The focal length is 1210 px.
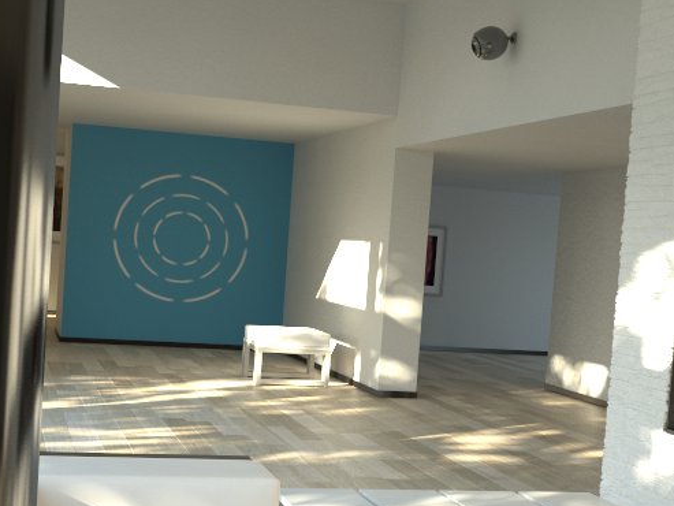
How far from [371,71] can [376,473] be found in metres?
4.06

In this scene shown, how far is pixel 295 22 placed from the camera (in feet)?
30.3

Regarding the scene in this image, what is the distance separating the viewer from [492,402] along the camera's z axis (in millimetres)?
9658

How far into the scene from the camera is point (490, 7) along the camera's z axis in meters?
7.80

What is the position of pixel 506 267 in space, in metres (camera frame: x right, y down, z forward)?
(2.04, 0.18, 14.63)

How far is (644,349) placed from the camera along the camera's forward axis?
17.5 ft

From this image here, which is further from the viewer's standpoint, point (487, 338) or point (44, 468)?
point (487, 338)

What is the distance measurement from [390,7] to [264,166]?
361cm

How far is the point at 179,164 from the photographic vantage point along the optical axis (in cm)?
1247

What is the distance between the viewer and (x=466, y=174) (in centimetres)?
1200

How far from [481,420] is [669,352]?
3.54 m

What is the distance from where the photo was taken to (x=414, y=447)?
7.16m

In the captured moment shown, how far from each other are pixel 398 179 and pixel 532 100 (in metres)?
2.53

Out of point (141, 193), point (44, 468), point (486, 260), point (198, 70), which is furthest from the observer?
point (486, 260)

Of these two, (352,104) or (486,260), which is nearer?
(352,104)

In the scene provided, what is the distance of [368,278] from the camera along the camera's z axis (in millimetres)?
9932

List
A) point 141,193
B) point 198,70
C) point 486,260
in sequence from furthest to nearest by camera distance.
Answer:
point 486,260 → point 141,193 → point 198,70

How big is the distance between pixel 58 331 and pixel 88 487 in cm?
1055

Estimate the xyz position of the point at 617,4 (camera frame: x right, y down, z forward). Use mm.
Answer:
(1405, -1241, 6159)

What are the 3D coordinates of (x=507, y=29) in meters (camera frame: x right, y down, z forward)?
(1.04, -1.36, 7.49)

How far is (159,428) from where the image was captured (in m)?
7.21

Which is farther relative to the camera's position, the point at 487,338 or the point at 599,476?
the point at 487,338

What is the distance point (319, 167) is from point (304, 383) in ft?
8.73
